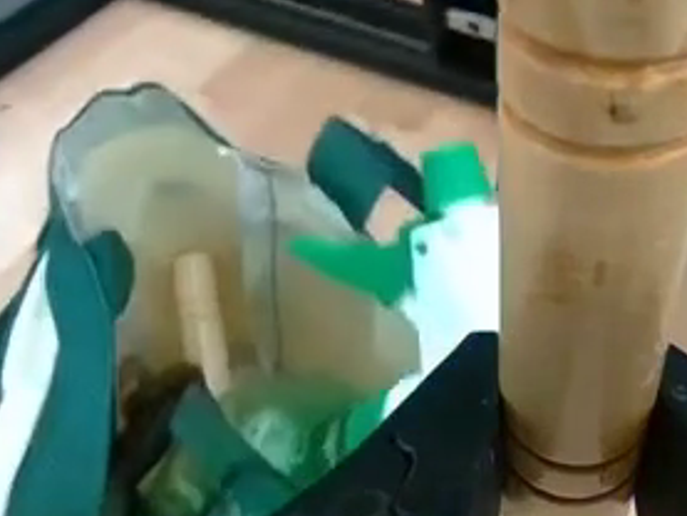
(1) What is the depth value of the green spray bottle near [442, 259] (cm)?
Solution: 18.5 cm.
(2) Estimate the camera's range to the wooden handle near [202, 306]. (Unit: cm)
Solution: 32.1 cm.
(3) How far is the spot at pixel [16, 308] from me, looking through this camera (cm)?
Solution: 25.4 cm.
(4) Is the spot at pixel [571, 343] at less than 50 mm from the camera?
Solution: No.
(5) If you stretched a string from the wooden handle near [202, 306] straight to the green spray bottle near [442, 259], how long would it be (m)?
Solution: 0.157 m.
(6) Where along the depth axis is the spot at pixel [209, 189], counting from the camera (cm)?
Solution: 29.0 cm.
